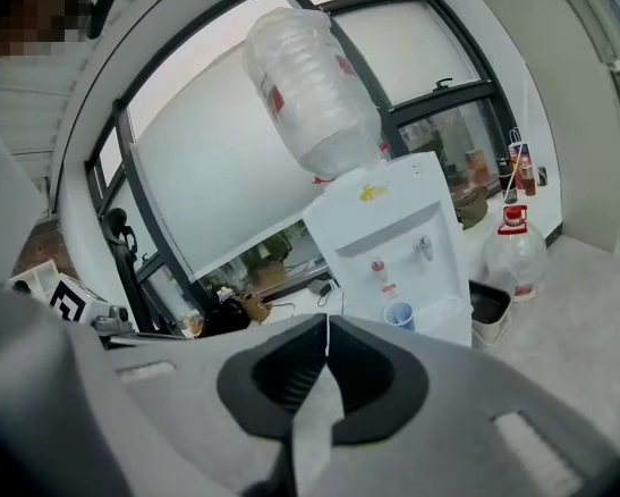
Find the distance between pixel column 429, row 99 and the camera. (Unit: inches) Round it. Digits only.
24
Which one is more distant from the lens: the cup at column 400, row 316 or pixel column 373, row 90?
pixel column 373, row 90
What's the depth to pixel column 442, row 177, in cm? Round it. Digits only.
27
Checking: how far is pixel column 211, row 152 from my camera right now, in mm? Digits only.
918
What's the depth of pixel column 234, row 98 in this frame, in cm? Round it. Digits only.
78
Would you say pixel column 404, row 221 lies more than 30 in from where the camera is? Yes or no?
no
